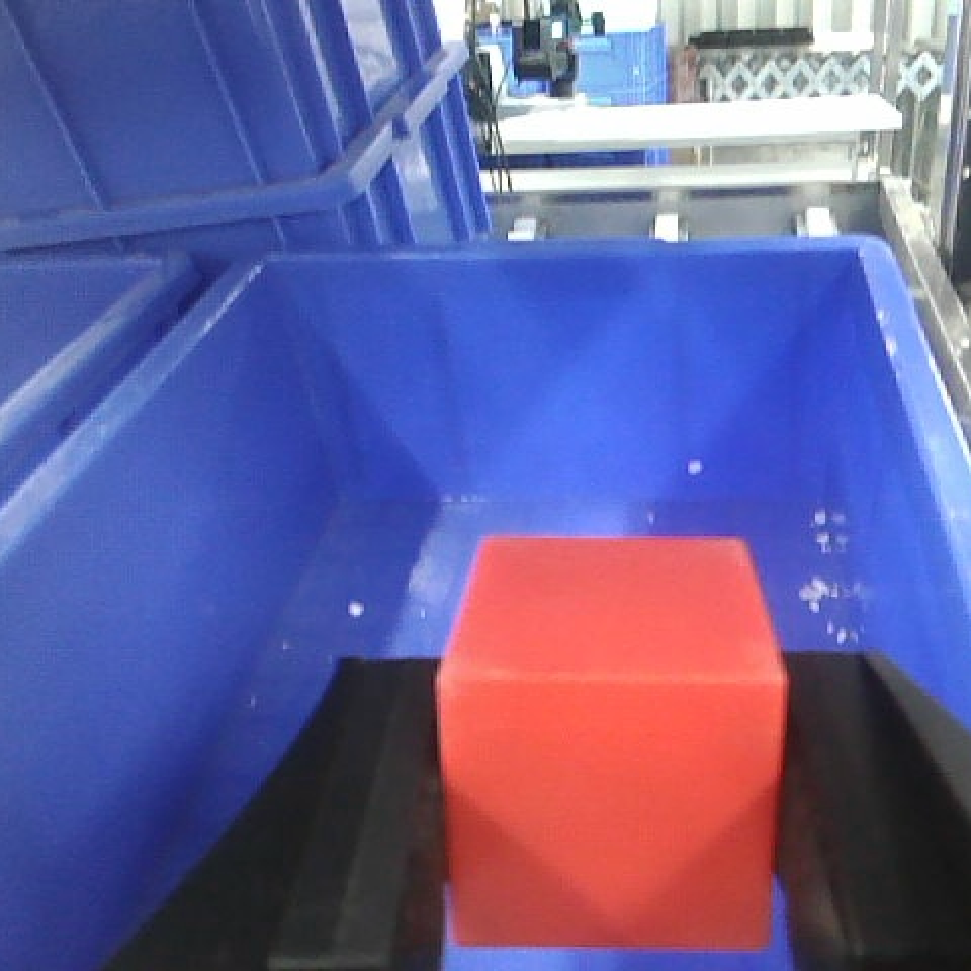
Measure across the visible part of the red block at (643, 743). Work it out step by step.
True size ≈ 3.5 cm
Edges: (442, 743), (781, 743)
Apparent size = 781 − 442 = 339 px
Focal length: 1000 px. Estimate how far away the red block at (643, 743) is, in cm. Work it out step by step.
Depth = focal length × true size / apparent size = 1000 × 3.5 / 339 = 10.3 cm
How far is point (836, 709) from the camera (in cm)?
10.3
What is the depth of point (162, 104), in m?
0.53
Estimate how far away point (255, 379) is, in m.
0.52
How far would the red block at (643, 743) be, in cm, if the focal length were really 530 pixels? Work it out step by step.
Depth = focal length × true size / apparent size = 530 × 3.5 / 339 = 5.5 cm
